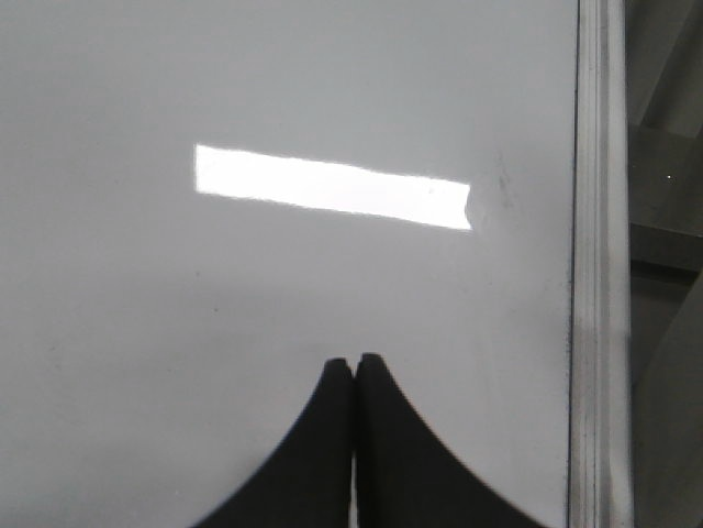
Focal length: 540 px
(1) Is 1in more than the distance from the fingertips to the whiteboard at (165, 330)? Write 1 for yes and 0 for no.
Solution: 0
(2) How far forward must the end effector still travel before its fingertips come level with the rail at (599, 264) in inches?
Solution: ~2.9in
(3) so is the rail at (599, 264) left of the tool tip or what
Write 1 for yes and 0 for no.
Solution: 0
